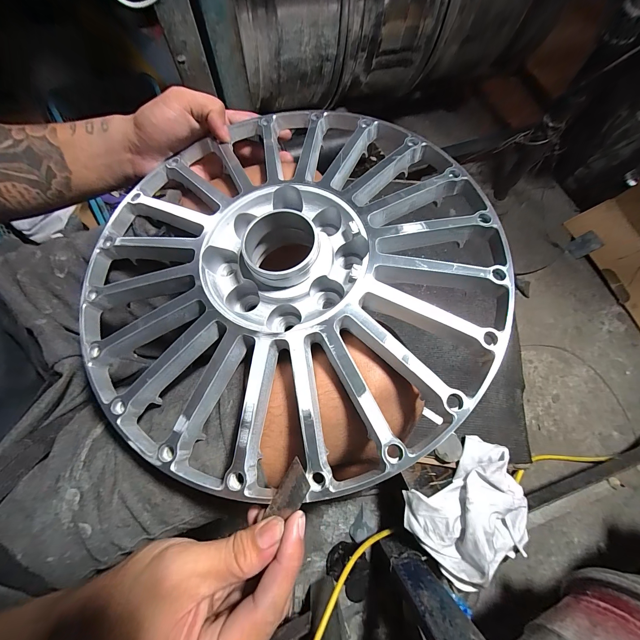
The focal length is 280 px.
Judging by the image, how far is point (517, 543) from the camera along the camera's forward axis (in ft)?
1.441

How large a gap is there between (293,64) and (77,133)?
0.564m

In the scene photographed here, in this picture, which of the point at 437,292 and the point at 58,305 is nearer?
the point at 437,292

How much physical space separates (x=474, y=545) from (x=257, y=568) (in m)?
0.407

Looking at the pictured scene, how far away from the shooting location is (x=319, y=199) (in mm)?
254

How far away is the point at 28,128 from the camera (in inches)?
10.56

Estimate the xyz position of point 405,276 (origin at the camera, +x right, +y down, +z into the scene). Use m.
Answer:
(0.071, -0.036, 0.230)

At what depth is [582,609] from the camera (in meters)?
0.336

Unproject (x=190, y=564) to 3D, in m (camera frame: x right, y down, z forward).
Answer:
(-0.073, 0.138, 0.158)

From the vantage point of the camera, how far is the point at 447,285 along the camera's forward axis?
231 mm

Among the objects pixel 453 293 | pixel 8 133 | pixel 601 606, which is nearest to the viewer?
pixel 453 293

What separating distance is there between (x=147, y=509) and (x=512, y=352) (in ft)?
2.212

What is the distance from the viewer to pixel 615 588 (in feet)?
1.108

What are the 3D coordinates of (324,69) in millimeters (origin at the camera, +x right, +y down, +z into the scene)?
(10, -601, 671)

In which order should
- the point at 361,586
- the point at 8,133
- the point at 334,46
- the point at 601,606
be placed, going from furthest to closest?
the point at 334,46, the point at 361,586, the point at 601,606, the point at 8,133

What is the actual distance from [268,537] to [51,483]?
0.200 metres

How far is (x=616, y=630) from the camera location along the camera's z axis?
11.64 inches

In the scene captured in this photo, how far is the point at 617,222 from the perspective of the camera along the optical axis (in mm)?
785

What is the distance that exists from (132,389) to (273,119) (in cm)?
30.3

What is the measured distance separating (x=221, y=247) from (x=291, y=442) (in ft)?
0.583

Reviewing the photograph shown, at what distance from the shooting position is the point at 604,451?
0.669 meters

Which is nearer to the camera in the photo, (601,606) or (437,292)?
(437,292)

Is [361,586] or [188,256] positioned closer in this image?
[188,256]
